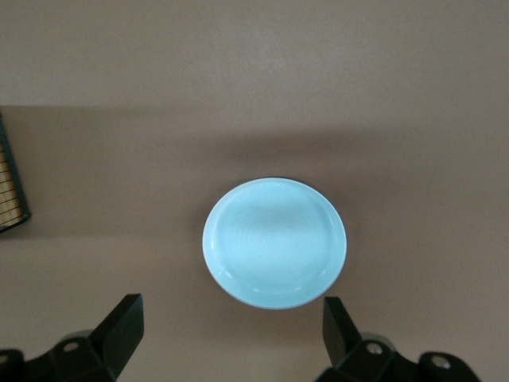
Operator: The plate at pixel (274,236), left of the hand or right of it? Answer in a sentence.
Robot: In this image, the plate sits on the gripper's right.
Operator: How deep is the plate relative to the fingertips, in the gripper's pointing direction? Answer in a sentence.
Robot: Only counting the approach direction, the plate is forward of the fingertip plane by 9.6 inches.
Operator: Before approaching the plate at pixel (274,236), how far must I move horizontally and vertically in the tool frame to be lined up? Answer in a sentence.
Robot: The alignment correction needed for the plate at pixel (274,236) in the gripper frame is 1.5 inches to the right and 1.1 inches down.
